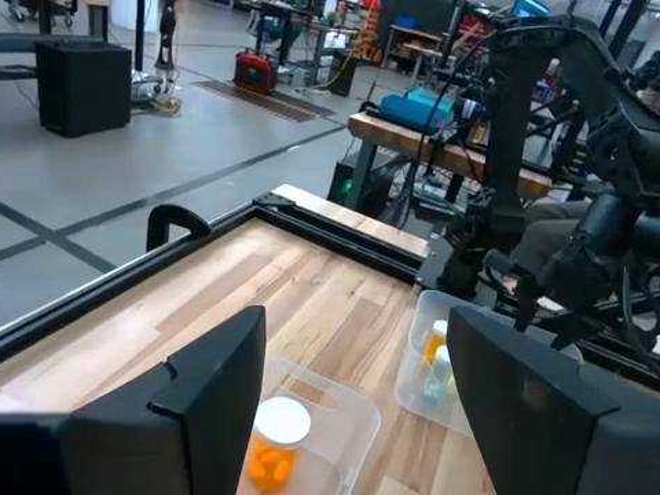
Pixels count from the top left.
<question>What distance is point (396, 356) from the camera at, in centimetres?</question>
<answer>55.9</answer>
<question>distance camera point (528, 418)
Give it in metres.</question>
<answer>0.075</answer>
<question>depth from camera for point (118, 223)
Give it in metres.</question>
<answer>2.226</answer>
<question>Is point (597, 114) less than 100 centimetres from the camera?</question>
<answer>yes</answer>
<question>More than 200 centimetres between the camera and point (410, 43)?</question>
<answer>yes</answer>
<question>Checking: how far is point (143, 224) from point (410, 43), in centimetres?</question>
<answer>369.1</answer>
